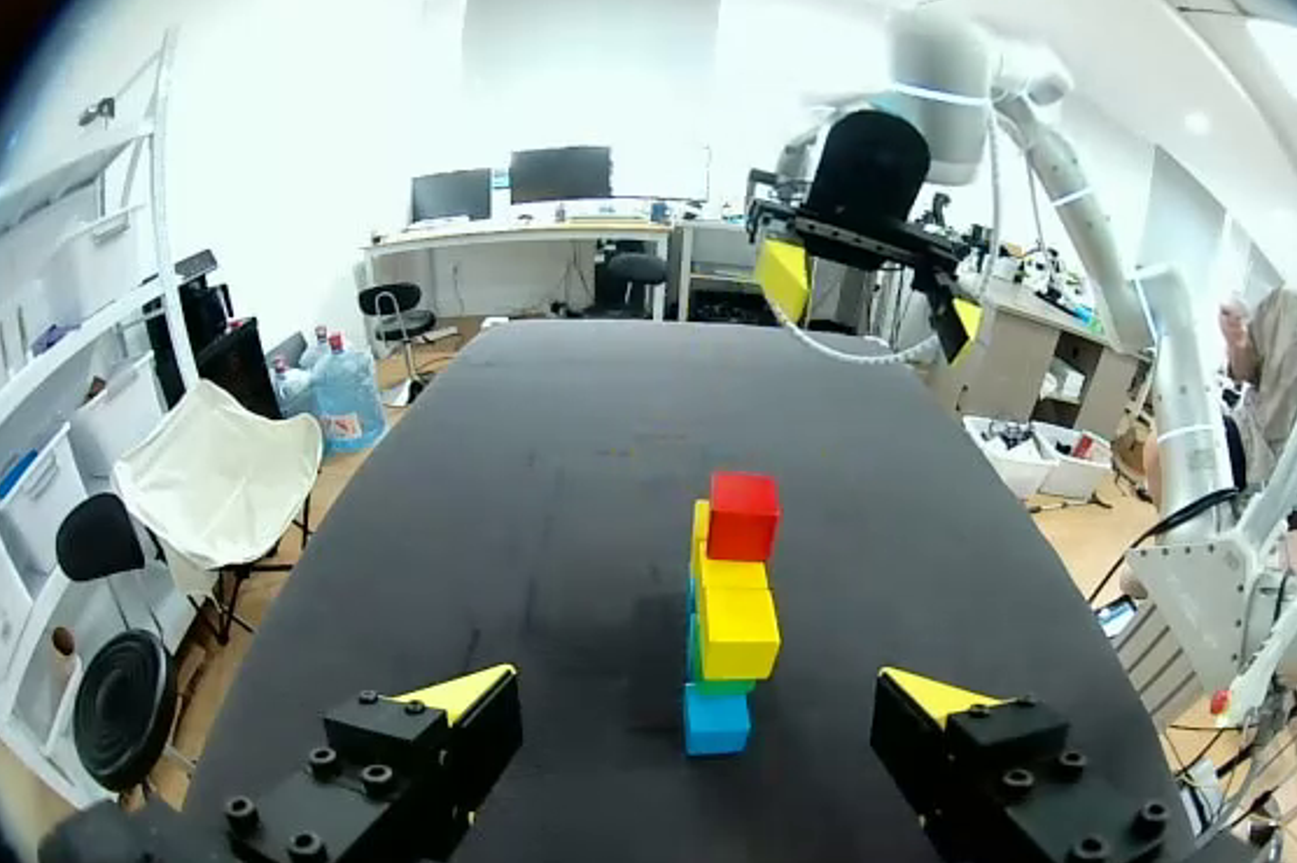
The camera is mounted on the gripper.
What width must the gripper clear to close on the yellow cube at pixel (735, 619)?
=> 1.3 inches
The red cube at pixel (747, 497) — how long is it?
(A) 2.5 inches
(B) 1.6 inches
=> B
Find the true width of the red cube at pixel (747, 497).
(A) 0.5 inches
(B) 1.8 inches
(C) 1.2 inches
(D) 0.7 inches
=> C
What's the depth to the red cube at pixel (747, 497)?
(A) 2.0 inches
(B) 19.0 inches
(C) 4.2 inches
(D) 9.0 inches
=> D
